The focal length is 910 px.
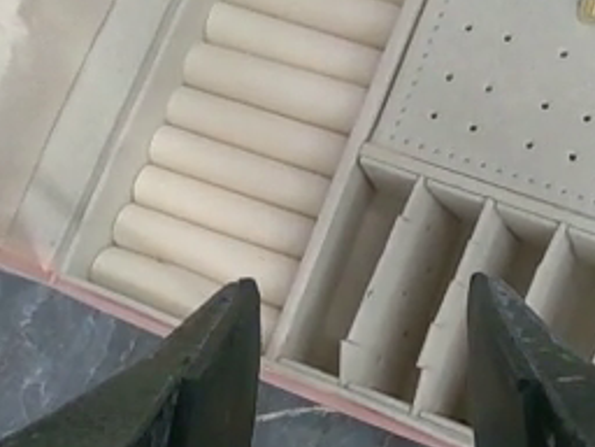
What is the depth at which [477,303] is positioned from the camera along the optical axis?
13.3cm

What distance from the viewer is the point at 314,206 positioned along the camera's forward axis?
0.862 feet

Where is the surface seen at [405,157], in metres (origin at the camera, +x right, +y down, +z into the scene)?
(0.031, -0.019, 0.255)

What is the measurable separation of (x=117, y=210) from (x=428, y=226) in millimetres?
91

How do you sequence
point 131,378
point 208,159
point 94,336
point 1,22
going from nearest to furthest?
1. point 131,378
2. point 1,22
3. point 208,159
4. point 94,336

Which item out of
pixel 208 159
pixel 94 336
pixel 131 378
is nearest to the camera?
pixel 131 378

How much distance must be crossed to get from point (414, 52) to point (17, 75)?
0.361 feet

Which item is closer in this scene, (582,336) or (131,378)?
(131,378)

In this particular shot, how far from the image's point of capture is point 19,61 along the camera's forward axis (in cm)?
25.0

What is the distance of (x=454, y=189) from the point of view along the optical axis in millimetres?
251

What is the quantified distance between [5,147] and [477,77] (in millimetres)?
131

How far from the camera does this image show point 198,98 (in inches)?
10.88

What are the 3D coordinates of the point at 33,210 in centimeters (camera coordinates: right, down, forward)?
(-7.3, -0.4, 26.2)

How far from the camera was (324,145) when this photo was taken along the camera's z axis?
265 mm

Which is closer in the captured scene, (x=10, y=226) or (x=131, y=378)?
(x=131, y=378)

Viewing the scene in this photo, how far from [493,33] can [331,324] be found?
0.311 feet

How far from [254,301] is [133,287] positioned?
12.9 centimetres

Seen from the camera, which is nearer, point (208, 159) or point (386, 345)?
point (386, 345)

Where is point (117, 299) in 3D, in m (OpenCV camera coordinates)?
(-0.049, 0.020, 0.256)

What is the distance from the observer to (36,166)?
0.864ft

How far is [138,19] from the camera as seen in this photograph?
0.27m

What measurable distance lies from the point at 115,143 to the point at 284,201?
0.05 meters

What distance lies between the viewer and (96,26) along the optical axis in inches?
10.54
